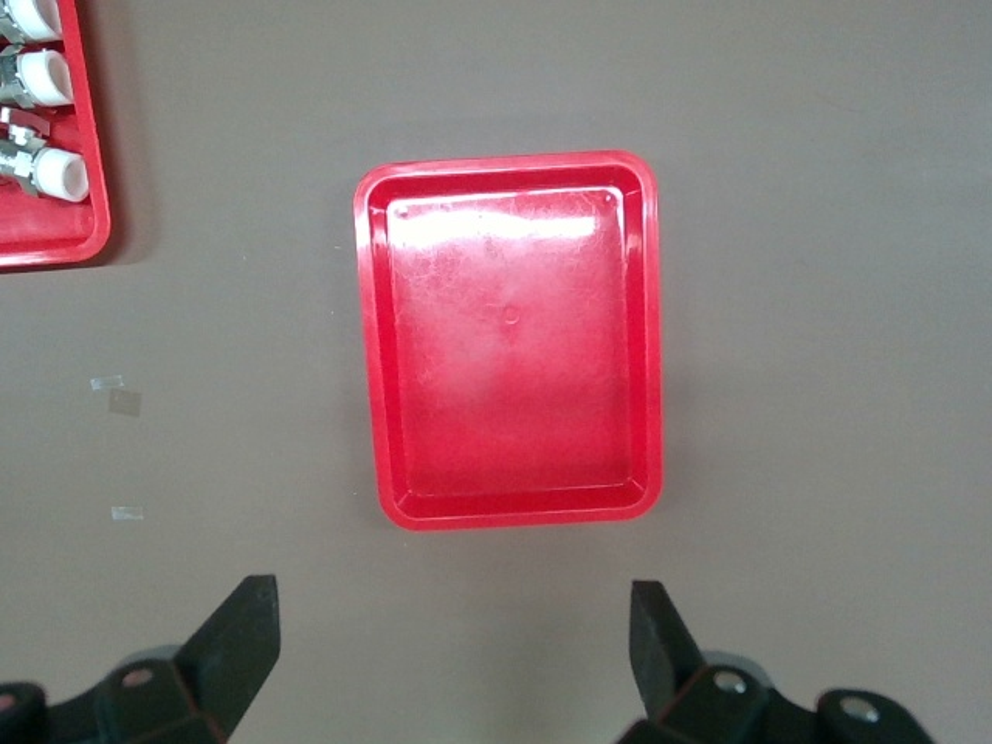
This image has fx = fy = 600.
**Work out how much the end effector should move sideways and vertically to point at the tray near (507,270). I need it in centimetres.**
2 cm to the right and 11 cm up.

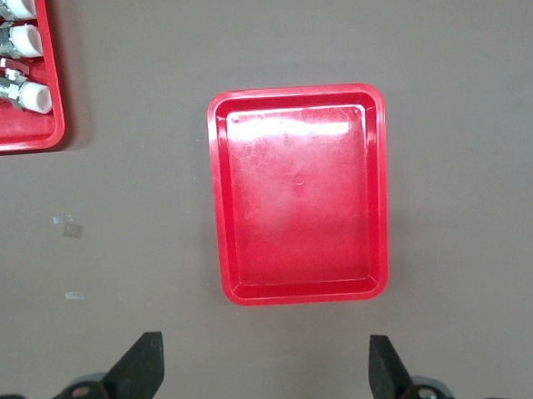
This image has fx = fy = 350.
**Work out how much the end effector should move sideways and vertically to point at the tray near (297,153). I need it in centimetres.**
2 cm to the right and 11 cm up.

